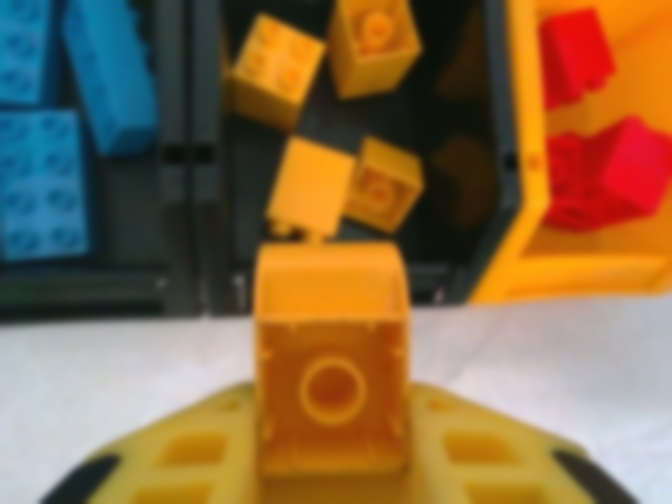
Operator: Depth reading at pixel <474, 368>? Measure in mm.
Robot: 229 millimetres
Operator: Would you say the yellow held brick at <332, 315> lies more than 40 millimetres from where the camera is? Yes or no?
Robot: yes
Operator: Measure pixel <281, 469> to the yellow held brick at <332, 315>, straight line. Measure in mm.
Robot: 27 millimetres
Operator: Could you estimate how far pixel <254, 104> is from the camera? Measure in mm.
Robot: 193 millimetres
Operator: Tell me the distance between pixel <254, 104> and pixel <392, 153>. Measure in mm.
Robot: 70 millimetres
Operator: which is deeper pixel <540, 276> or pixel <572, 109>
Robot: pixel <572, 109>
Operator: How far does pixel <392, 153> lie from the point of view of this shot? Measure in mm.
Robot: 202 millimetres
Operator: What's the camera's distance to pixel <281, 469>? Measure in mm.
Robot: 67 millimetres
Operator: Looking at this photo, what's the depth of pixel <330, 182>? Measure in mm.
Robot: 185 millimetres
